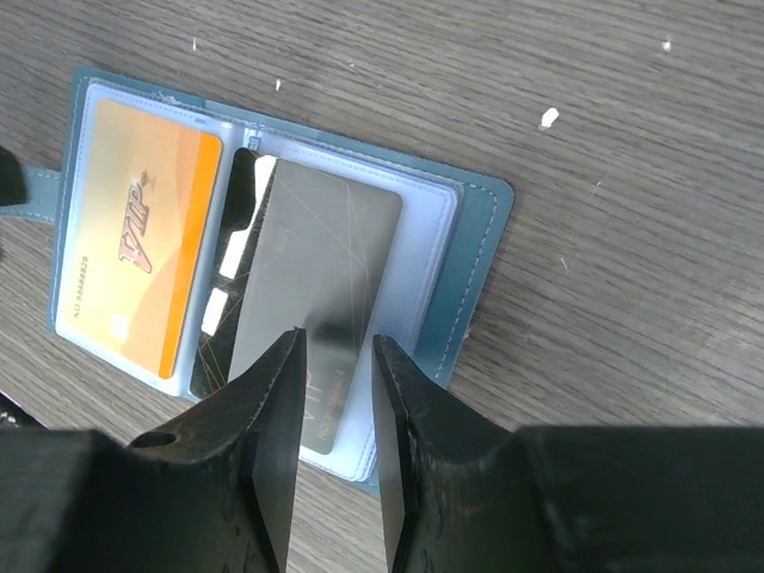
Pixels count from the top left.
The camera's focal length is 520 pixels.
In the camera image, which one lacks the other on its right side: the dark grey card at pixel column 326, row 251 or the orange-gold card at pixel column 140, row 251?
The dark grey card
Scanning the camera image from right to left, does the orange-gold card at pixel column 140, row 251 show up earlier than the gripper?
No
